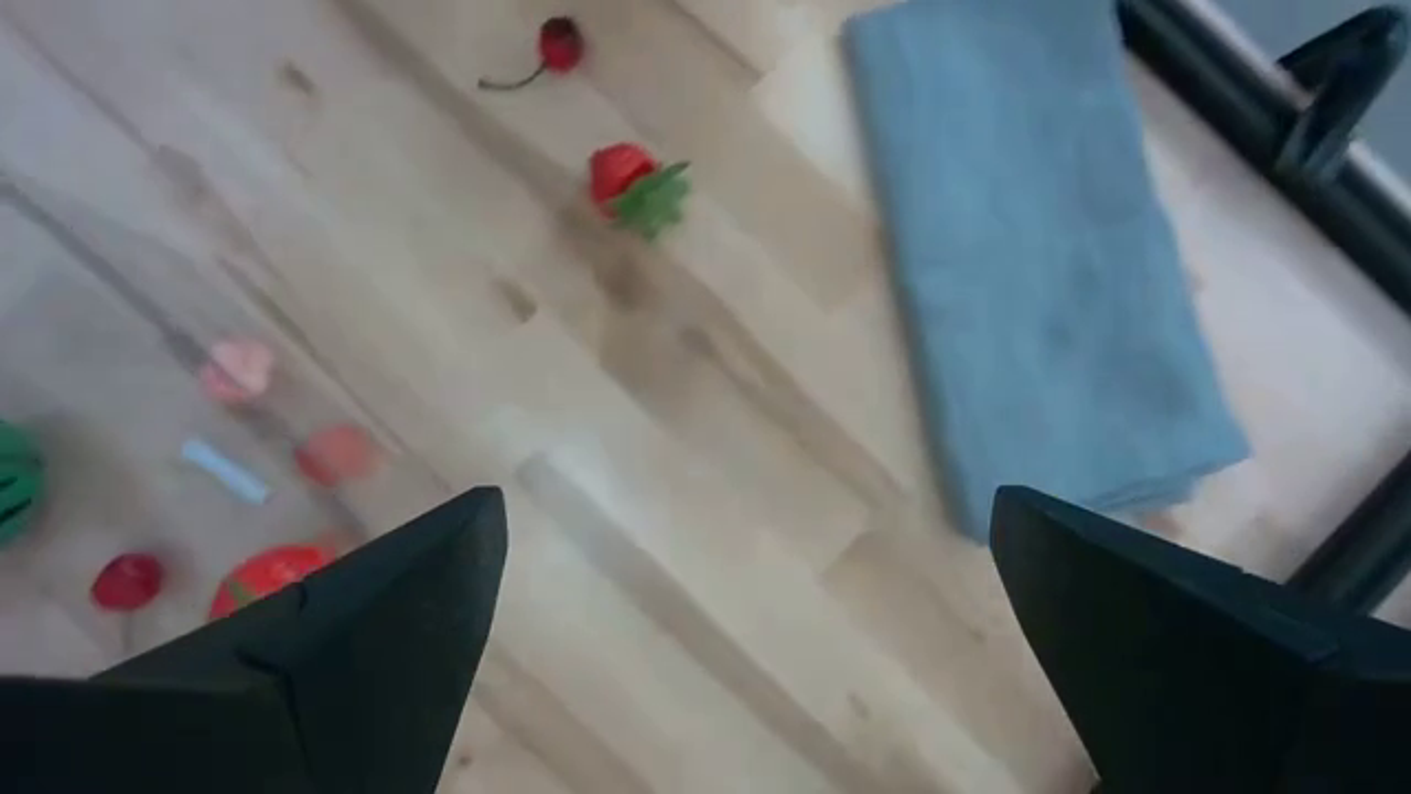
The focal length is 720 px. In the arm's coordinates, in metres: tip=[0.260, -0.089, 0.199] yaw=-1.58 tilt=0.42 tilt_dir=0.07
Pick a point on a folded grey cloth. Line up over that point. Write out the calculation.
Folded grey cloth: at (1026, 243)
Going straight down, the gripper lands at: (746, 463)
Error right in the picture ≈ 0.124 m
Error up in the picture ≈ 0.097 m
Picture right, in the arm's axes = (cos(yaw), sin(yaw)) = (cos(-1.58), sin(-1.58)) = (-0.009, -1.000)
Picture up, in the arm's axes = (-sin(yaw), cos(yaw)) = (1.000, -0.009)
Move = error right × picture right + error up × picture up = 0.124 × (-0.009, -1.000) + 0.097 × (1.000, -0.009) = (0.096, -0.125) m
Target = tip + move = (0.260, -0.089) + (0.096, -0.125) = (0.356, -0.214) m
Length of the move = √(0.096² + (-0.125)²) = 0.158 m
Lined up to begin with (within 0.02 m)? 0.158 ≥ 0.02, so no
